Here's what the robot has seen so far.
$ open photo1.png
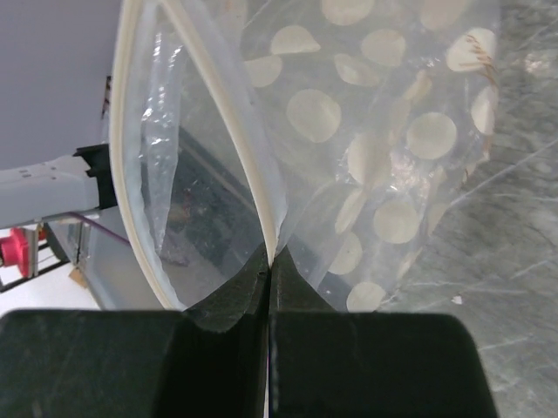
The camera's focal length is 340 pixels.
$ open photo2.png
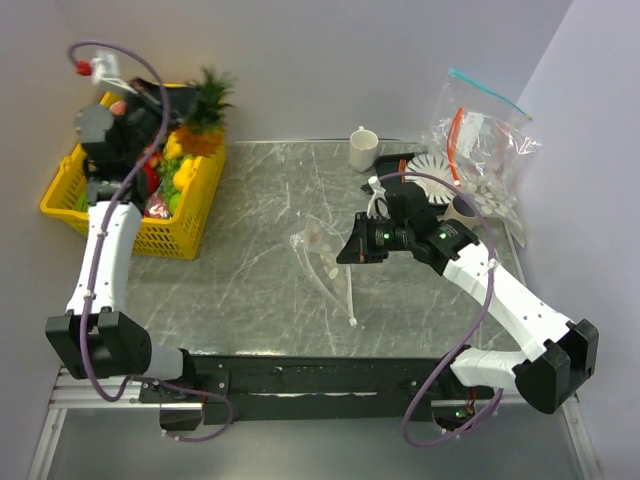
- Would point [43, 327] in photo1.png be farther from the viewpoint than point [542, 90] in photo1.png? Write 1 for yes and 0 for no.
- 0
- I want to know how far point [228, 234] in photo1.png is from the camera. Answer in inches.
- 19.5 inches
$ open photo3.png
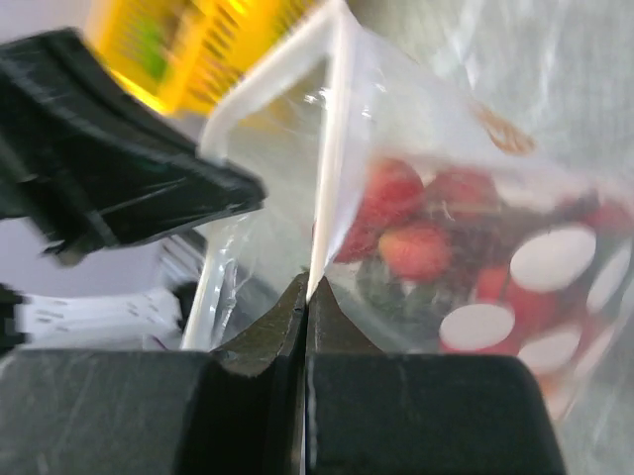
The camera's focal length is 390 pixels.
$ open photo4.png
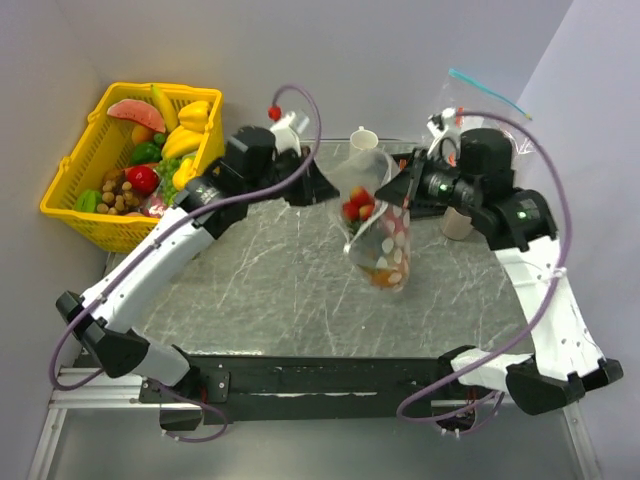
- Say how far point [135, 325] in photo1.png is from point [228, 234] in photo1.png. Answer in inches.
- 18.4 inches
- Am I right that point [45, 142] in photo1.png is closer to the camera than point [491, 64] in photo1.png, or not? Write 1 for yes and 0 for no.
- 0
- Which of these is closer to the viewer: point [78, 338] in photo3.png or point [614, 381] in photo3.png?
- point [614, 381] in photo3.png
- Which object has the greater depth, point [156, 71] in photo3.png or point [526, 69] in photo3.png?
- point [156, 71] in photo3.png
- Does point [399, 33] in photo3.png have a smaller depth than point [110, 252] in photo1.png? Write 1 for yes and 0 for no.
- 1
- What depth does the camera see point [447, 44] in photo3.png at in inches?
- 20.8 inches
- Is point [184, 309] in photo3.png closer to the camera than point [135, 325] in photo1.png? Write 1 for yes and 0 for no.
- 0
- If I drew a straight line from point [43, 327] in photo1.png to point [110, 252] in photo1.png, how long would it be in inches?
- 34.5 inches
